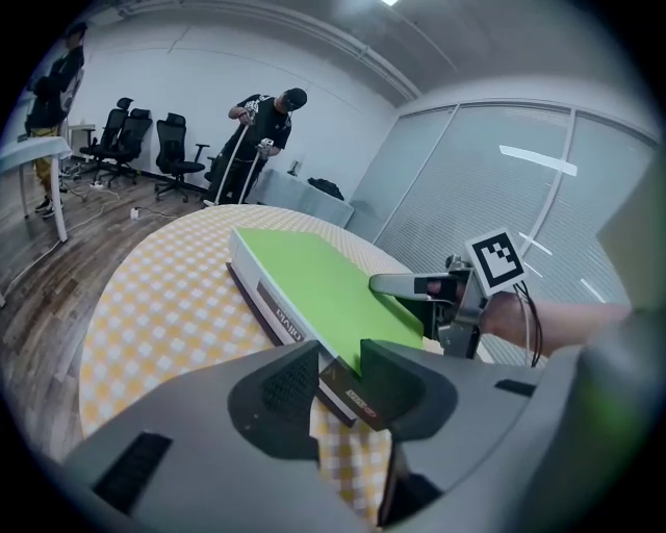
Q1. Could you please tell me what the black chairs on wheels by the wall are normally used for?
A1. They are normally used for sitting on, often while working at a desk.

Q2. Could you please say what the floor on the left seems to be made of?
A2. Wood or wood-look planks

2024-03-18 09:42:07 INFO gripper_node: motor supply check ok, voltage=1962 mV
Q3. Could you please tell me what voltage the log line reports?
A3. The log line reports a voltage of 1962 mV.

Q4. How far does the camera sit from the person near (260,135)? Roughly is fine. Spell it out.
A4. forty-one inches

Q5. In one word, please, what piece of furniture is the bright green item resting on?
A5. Table

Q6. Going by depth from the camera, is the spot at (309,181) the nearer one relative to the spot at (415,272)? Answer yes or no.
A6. no

